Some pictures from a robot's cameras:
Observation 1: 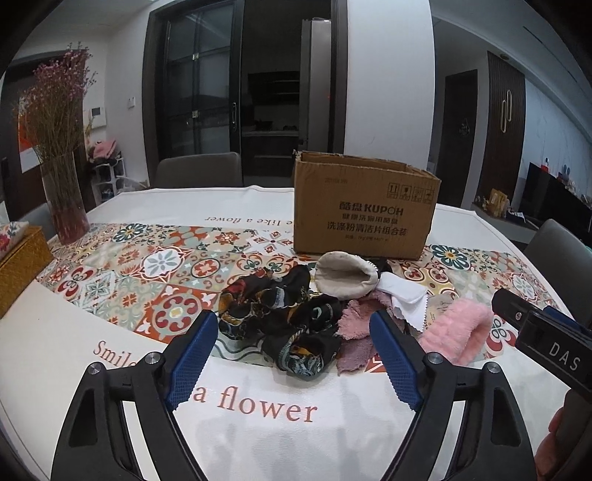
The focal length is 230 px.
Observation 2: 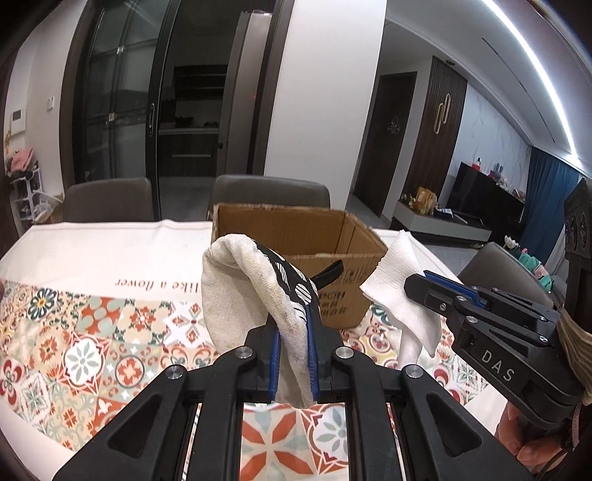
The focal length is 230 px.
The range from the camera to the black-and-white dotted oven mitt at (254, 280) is 0.10 m.
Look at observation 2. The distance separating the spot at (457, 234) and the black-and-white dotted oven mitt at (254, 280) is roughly 3.23 m.
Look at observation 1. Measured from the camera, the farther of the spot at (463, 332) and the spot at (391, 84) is the spot at (391, 84).
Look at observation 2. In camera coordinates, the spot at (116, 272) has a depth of 0.37 m.
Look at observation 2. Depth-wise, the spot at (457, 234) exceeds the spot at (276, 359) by 2.38 m.
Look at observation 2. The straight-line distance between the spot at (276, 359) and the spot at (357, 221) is 0.34 m.
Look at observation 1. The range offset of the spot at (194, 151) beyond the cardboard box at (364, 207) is 1.25 m.
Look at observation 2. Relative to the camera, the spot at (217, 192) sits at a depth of 0.62 m.
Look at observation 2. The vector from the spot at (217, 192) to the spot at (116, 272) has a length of 0.37 m.
